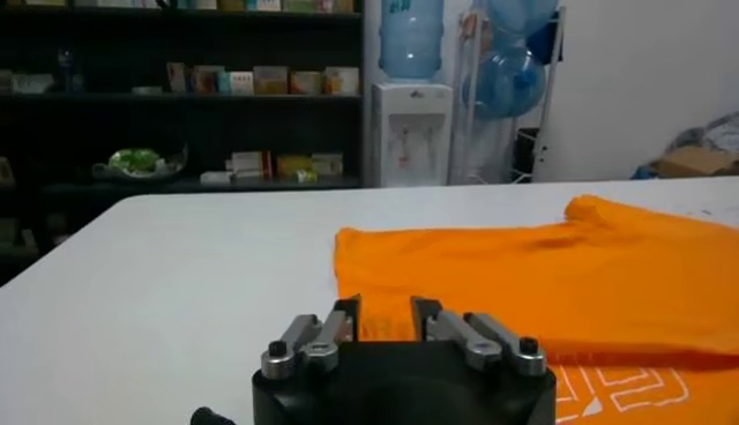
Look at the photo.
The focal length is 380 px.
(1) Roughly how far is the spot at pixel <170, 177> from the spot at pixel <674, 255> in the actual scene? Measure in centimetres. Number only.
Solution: 177.3
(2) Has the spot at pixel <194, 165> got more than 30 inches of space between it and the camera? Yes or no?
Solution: Yes.
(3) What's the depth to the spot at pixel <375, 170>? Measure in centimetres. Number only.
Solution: 167.0
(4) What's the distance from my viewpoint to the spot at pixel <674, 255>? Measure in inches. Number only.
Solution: 16.5
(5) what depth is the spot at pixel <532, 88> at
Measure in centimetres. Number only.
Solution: 145.4
